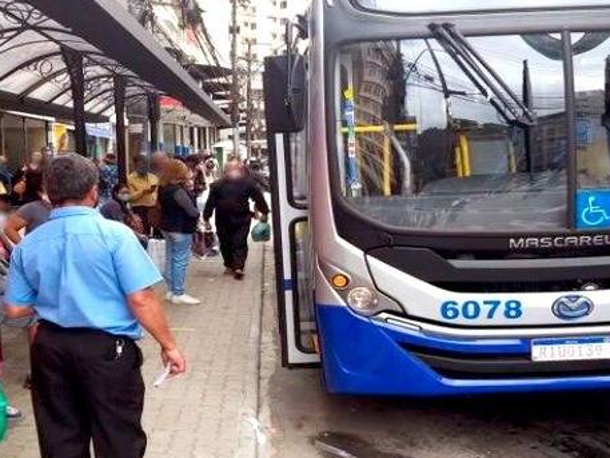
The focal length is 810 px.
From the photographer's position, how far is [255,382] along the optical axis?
614cm

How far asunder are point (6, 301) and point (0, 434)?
1673 millimetres

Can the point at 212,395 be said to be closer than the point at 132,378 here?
No

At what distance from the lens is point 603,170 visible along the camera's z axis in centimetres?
464

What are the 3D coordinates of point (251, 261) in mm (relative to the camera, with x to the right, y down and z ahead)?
(-881, 528, 13305)

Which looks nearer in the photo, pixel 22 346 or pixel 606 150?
pixel 606 150

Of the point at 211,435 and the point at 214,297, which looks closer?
the point at 211,435

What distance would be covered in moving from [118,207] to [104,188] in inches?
283

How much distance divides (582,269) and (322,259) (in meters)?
1.45

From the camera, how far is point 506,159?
4.68m

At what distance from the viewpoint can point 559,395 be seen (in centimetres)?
589

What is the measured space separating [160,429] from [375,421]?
1.45m

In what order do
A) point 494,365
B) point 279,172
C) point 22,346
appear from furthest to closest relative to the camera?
point 22,346 > point 279,172 > point 494,365

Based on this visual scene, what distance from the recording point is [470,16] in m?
4.69

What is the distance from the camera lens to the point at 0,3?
708 cm

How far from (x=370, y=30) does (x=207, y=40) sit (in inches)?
854

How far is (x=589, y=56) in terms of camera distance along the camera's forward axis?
15.3 feet

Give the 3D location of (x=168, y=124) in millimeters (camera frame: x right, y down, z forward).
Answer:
(-6904, -5275, 40898)

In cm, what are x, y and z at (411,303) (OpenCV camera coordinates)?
(59, 41, 450)

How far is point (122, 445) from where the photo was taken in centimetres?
325

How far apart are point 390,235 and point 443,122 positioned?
0.76m

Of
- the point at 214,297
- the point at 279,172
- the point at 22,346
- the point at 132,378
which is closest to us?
the point at 132,378

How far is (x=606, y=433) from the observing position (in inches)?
203
